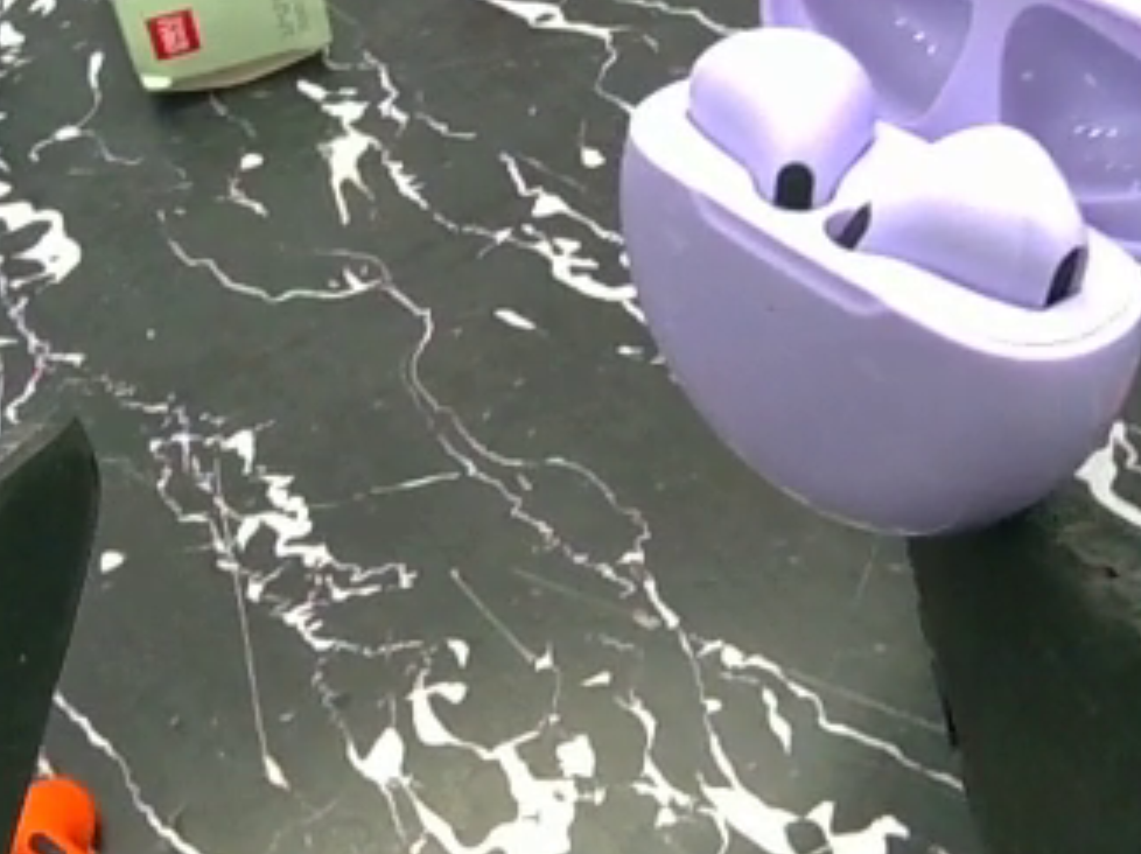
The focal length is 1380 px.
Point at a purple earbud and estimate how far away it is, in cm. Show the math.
Pixel: (782, 92)
Edges: (721, 38), (849, 167)
Apparent size = √((849 − 721)² + (167 − 38)²) = 182 px
Physical size ≈ 1.6 cm
Depth = focal length × physical size ÷ apparent size = 1380 × 1.6 ÷ 182 = 12.1 cm
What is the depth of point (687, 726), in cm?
24.1
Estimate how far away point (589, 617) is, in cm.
25.9
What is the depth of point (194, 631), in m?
0.264
